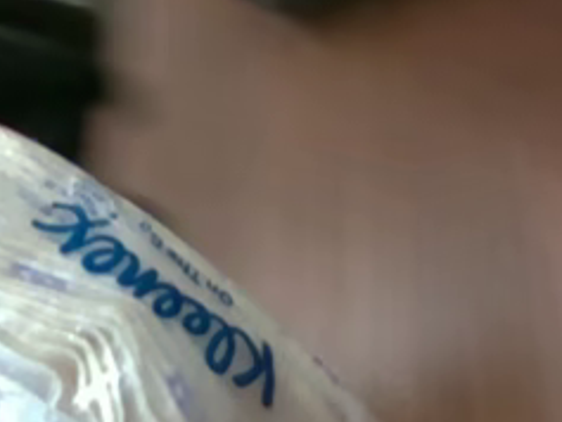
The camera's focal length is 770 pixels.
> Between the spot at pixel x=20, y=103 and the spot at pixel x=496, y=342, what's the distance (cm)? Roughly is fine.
Close to 18 cm.
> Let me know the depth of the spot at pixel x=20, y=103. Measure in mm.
That's 260 mm.
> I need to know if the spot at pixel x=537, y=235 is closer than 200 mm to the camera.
No.
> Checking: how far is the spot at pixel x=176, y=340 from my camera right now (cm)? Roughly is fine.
Somewhere near 8 cm.
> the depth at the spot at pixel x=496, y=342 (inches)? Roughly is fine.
It's roughly 10 in from the lens.
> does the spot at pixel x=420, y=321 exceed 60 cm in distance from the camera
No.
